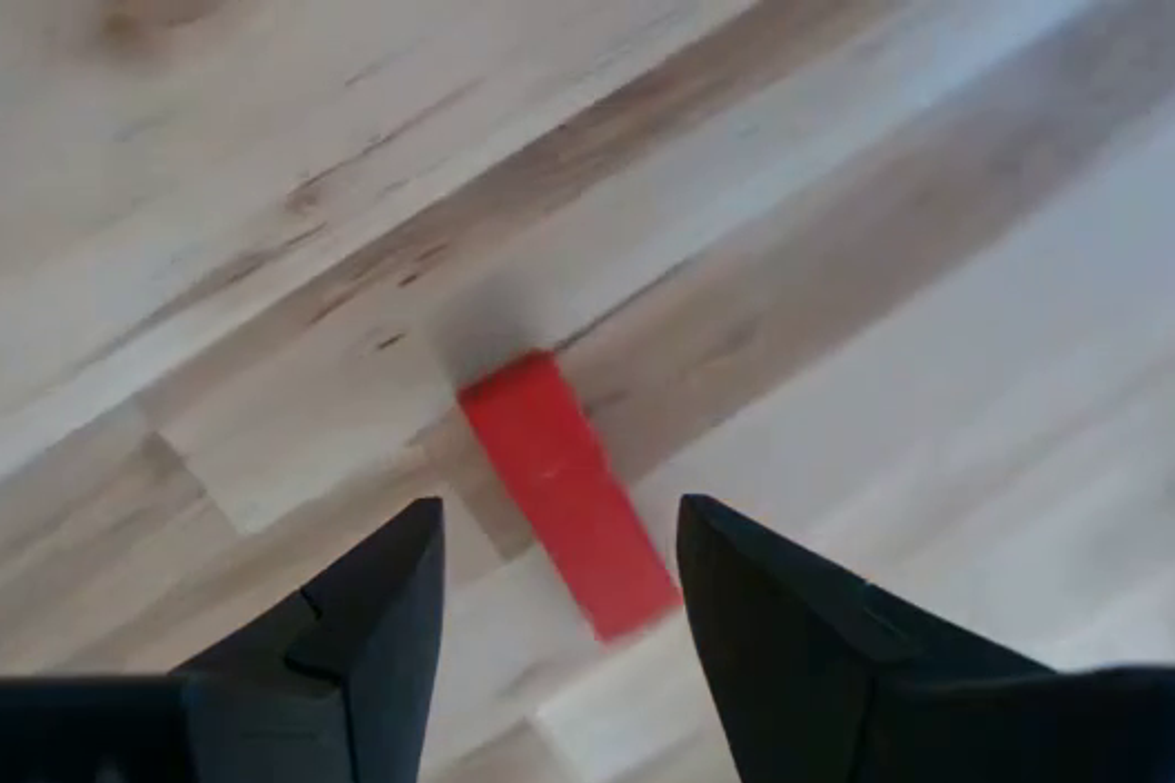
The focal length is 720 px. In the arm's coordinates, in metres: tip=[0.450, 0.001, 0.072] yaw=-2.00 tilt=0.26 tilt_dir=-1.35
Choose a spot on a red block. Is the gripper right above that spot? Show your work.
Red block: pixel (539, 441)
Where the gripper would land: (492, 428)
Gap right in the image ≈ 0.012 m
Gap up in the image ≈ -0.004 m
Image right, in the arm's axes = (cos(yaw), sin(yaw)) = (cos(-2.00), sin(-2.00)) = (-0.416, -0.909)
Image up, in the arm's axes = (-sin(yaw), cos(yaw)) = (0.909, -0.416)
Move = gap right * image right + gap up * image up = 0.012 * (-0.416, -0.909) + (-0.004) * (0.909, -0.416) = (-0.009, -0.009) m
New position = tip + move = (0.450, 0.001) + (-0.009, -0.009) = (0.441, -0.008) m
Distance to move = sqrt((-0.009)^2 + (-0.009)^2) = 0.013 m
Lined up (within 0.02 m)? 0.013 < 0.02, so yes
